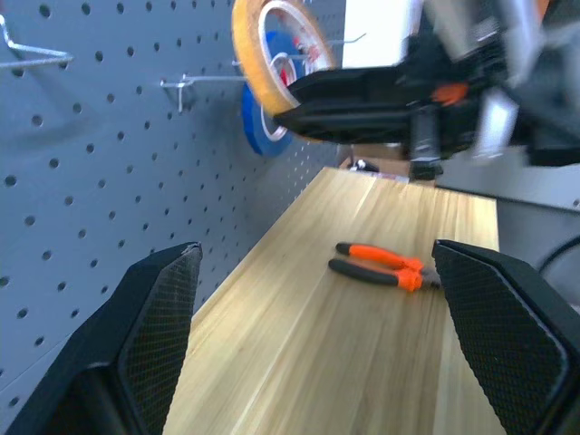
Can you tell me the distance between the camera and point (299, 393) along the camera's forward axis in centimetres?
29.3

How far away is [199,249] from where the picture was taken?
4.14 inches

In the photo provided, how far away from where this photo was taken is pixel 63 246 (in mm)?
215

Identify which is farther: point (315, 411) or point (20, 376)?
point (315, 411)

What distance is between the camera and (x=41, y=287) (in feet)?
0.684

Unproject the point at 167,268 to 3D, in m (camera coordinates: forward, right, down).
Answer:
(0.078, -0.027, 0.011)

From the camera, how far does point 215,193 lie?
0.347 metres

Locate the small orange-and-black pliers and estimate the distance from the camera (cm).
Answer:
(410, 279), 38.9 cm

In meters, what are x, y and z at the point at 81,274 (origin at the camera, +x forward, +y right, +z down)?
(0.231, -0.136, 0.036)

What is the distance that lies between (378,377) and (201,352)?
0.517ft

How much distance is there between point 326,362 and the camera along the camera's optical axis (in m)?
0.318

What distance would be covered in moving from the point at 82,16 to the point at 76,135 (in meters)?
0.064

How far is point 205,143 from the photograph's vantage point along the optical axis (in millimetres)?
314

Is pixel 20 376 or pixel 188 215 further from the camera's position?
pixel 188 215

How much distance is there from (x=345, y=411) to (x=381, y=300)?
132mm

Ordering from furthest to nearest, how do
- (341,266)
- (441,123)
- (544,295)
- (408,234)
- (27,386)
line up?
(408,234) > (341,266) > (27,386) > (441,123) > (544,295)

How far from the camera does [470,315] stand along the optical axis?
85mm

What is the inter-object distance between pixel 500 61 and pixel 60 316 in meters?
0.280
